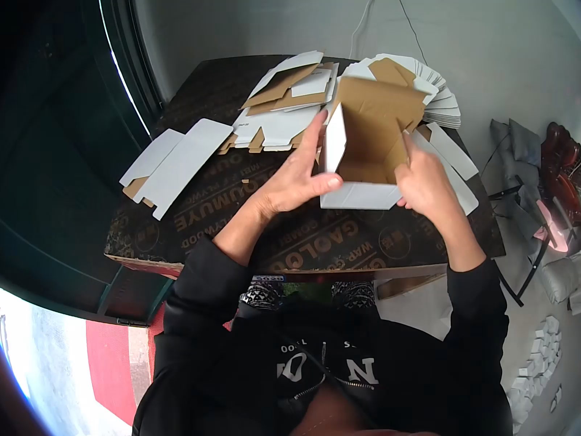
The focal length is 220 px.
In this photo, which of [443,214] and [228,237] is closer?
[443,214]

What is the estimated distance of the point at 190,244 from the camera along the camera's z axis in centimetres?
36.5

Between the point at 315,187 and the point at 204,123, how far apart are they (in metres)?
0.384

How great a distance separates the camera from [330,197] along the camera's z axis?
0.326 m

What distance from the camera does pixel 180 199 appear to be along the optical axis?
40.7cm

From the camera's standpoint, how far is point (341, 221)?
0.386 metres

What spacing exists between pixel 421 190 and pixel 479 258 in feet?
0.415

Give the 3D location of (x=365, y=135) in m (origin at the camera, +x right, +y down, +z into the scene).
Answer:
(0.109, -0.124, 0.305)

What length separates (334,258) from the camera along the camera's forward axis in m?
0.358

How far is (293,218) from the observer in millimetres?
392

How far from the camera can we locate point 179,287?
28.6 cm

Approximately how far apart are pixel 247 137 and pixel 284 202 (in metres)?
0.234

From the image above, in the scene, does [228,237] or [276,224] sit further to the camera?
[276,224]

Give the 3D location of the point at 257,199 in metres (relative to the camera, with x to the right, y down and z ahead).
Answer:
(-0.043, -0.024, 0.290)

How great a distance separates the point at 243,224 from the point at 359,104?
21.5 cm

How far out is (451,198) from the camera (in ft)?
0.698

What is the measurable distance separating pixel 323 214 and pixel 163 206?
305 mm

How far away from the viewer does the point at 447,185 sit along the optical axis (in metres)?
0.220

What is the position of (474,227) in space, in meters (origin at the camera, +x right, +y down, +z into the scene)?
(0.401, 0.020, 0.369)

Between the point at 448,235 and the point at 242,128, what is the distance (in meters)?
0.441
